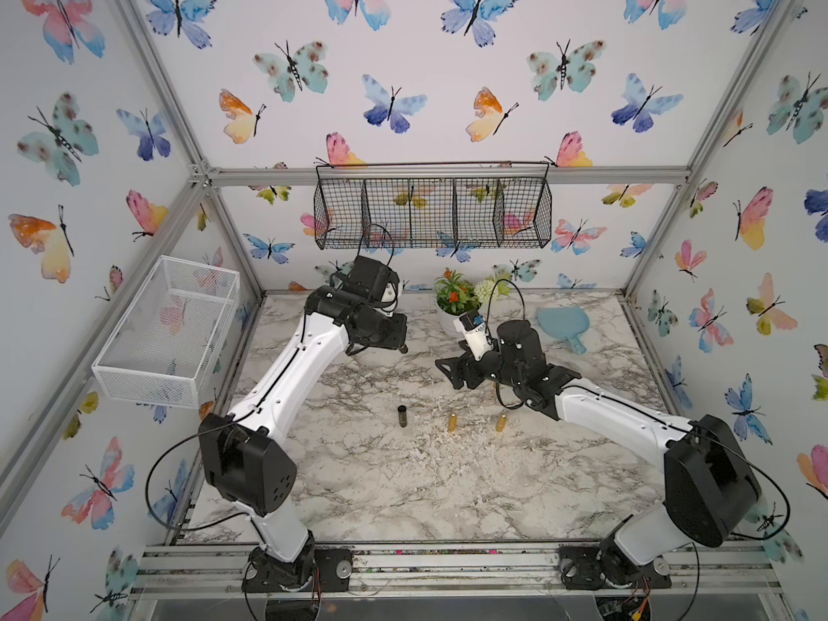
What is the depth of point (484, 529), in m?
0.809
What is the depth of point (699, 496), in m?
0.438
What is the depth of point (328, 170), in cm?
95.6
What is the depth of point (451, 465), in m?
0.889
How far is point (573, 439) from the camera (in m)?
0.928
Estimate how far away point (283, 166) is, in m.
0.957
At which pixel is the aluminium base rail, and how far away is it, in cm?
(165, 569), 76.3 cm
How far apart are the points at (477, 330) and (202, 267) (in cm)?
55.5
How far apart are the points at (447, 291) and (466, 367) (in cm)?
31.8
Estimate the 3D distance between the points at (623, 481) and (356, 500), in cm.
59.0
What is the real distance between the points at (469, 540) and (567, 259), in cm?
81.5
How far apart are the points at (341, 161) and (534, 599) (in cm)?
102.0
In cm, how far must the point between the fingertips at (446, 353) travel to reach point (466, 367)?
10.9
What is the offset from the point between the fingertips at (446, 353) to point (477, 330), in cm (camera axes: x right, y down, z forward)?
5.1, -5.0, -11.0
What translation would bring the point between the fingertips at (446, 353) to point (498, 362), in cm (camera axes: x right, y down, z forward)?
8.9, 0.9, -11.6
